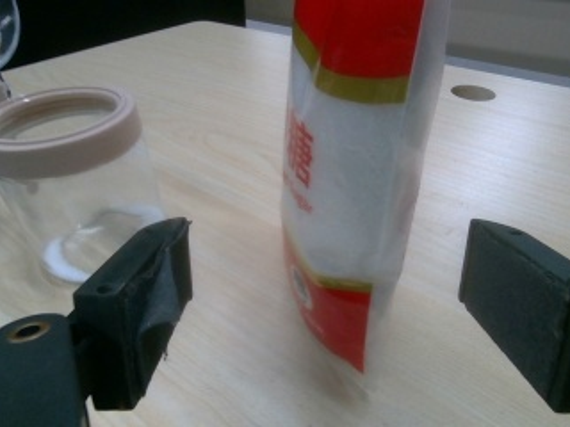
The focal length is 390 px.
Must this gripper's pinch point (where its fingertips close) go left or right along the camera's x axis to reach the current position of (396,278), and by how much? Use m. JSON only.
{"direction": "right", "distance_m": 0.031}

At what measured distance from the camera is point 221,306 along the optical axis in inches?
8.49

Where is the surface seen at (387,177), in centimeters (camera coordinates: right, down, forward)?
(3.0, -1.1, 11.2)

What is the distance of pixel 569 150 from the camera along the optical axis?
336 mm

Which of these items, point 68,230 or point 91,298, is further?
point 68,230

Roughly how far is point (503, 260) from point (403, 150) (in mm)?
40

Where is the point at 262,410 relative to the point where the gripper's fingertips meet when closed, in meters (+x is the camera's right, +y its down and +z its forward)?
(-0.020, 0.080, 0.057)

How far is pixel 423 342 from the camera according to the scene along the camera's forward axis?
194mm

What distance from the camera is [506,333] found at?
0.271 ft

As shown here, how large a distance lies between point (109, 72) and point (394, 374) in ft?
1.76

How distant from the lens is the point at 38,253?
224 mm

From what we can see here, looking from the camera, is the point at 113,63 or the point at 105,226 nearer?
the point at 105,226

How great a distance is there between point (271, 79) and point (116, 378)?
477mm

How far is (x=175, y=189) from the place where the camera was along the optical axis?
0.31 metres

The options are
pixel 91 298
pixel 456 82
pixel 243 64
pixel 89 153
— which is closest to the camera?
pixel 91 298

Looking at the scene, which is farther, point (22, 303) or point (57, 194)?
point (22, 303)

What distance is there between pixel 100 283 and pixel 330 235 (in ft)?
0.27

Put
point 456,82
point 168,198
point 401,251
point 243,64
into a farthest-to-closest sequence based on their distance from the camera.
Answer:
point 243,64 > point 456,82 > point 168,198 > point 401,251

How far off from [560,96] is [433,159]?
21.9cm

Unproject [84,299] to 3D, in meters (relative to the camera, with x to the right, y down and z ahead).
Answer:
(-0.033, 0.014, 0.065)

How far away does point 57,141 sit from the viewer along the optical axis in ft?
0.58

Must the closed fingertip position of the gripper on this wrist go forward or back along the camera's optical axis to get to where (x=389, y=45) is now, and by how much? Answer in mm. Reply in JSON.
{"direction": "back", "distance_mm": 19}

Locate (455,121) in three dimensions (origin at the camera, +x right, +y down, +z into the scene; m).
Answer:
(0.171, -0.092, 0.386)

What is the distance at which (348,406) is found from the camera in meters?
0.17

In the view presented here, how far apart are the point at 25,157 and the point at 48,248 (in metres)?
0.06

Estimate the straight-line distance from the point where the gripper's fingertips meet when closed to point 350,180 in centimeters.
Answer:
2.0

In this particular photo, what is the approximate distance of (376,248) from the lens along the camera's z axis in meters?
0.13
